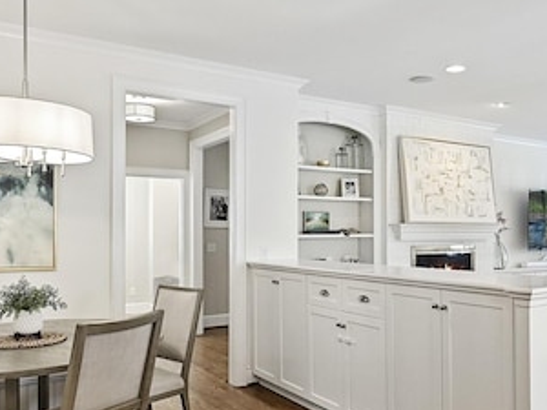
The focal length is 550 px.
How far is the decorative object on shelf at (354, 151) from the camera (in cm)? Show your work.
Edge pixels: (354, 133), (359, 169)
True size ≈ 40.2 cm
Size in the image = sqrt((359 - 354)^2 + (169 - 133)^2) = 36 px
Distance = focal length * true size / size in the image = 550 * 40.2 / 36 = 614.2 cm
